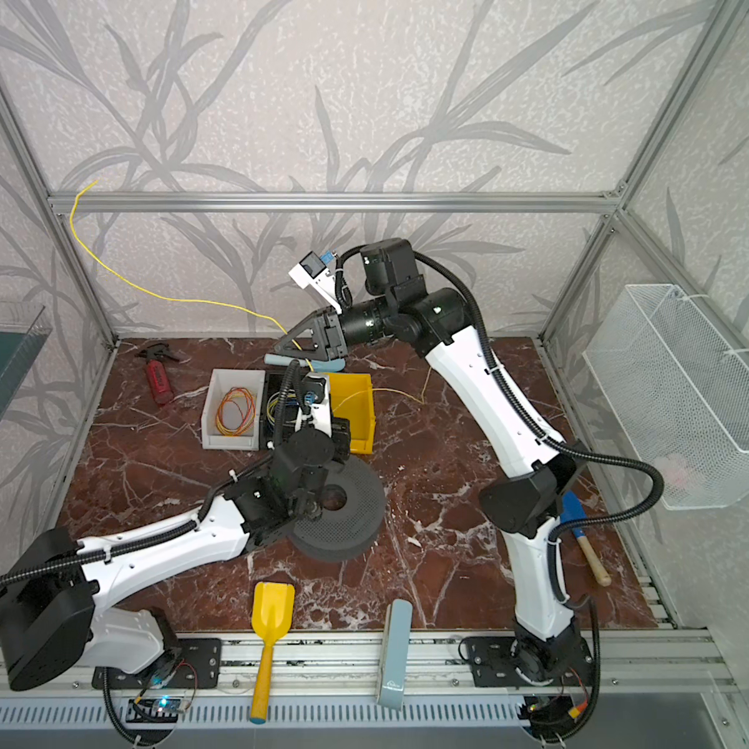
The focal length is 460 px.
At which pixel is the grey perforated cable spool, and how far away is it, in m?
(360, 518), 0.847 m
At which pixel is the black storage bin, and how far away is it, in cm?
(273, 382), 104.3 cm
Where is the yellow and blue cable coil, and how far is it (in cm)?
(292, 405), 108.1 cm
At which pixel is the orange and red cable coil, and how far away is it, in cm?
(234, 414), 101.3 cm
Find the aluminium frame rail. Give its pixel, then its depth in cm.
(590, 204), 97.2 cm
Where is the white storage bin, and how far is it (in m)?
(233, 409), 1.015 m
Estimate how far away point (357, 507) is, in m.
0.861
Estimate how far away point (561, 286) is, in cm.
116.4
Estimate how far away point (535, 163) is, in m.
0.932
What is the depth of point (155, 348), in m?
1.186
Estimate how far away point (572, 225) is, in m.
1.038
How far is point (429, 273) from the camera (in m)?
1.141
